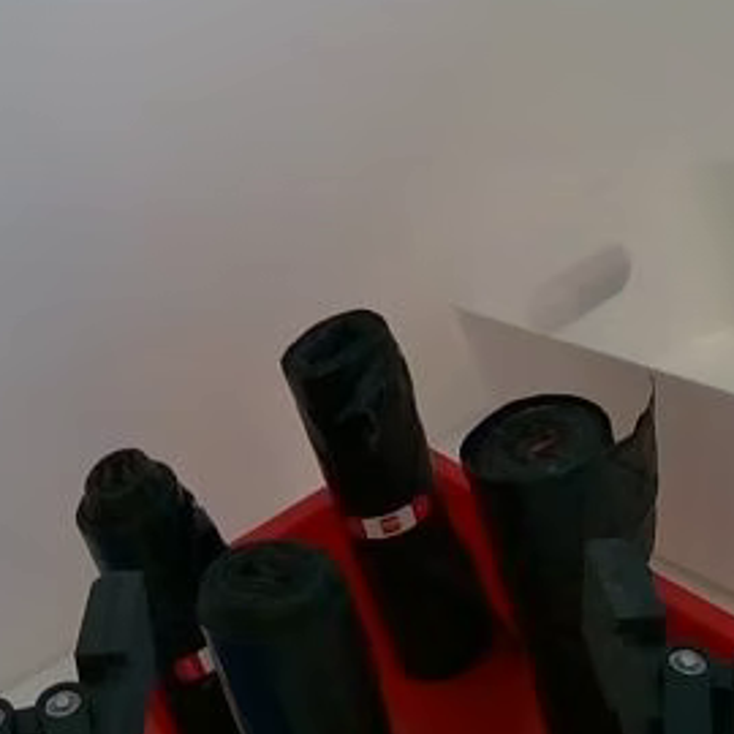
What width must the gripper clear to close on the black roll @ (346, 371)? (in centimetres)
roughly 3.7 centimetres

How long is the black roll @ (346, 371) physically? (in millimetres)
roughly 158 millimetres

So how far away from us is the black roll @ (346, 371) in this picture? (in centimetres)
roughly 39.2 centimetres

